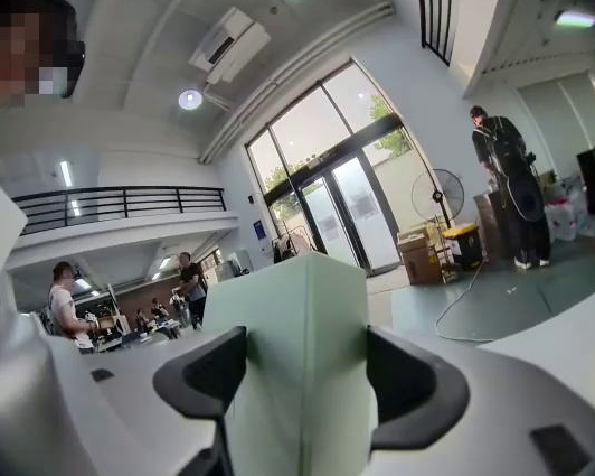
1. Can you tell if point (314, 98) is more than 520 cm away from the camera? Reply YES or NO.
NO
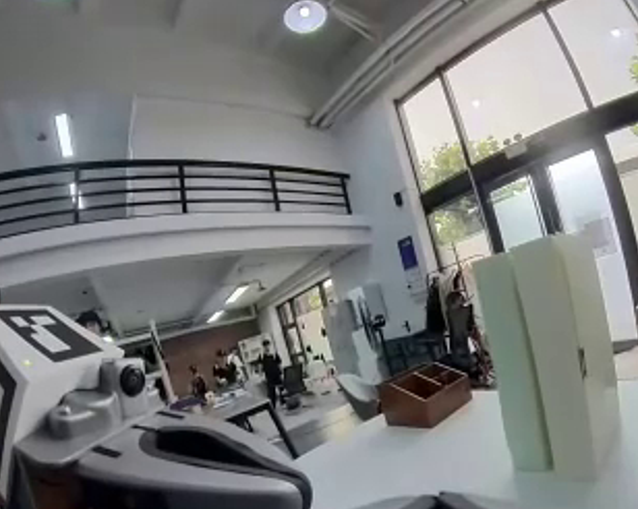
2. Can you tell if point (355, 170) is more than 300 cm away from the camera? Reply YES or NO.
YES
